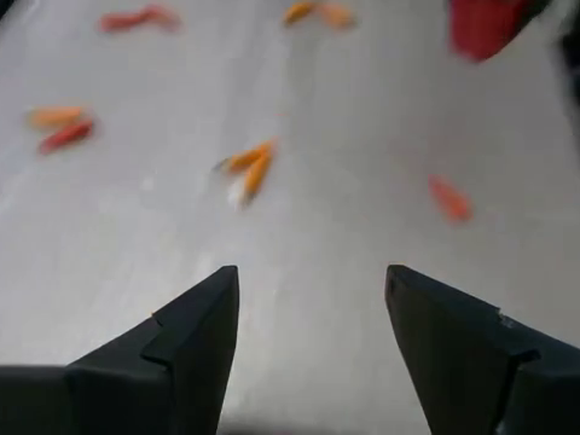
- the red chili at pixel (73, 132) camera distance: 40.7 cm
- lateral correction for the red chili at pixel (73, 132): left
